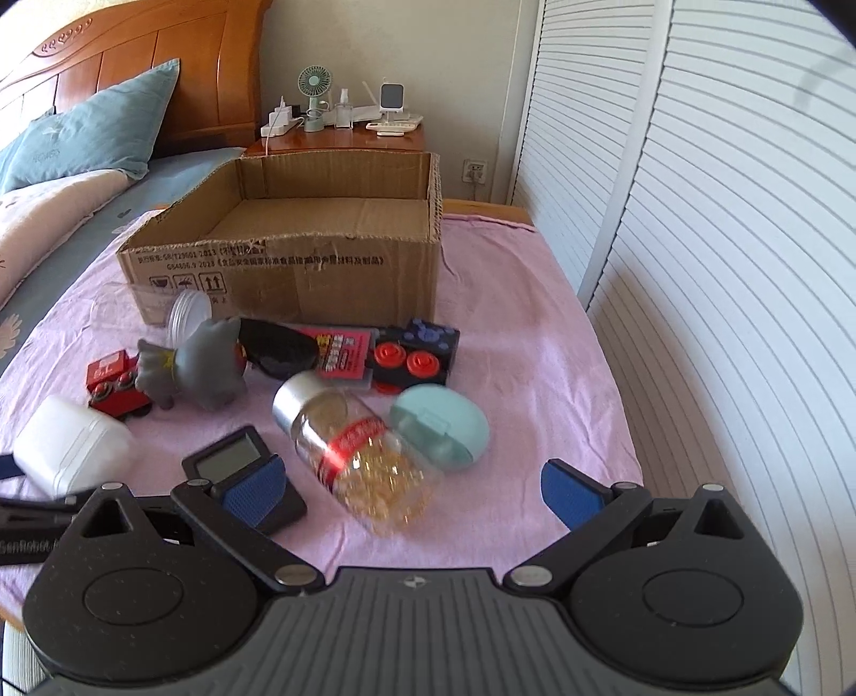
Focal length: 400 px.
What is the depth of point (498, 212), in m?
0.482
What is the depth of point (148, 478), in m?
0.200
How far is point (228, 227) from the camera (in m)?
0.396
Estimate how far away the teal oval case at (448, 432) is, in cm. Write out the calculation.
True size ≈ 5.8 cm
Opposite edges: (406, 390), (476, 460)
Apparent size = √((476 - 406)² + (460 - 390)²) = 99 px
Distance = focal length × true size / apparent size = 400 × 5.8 / 99 = 23.4 cm
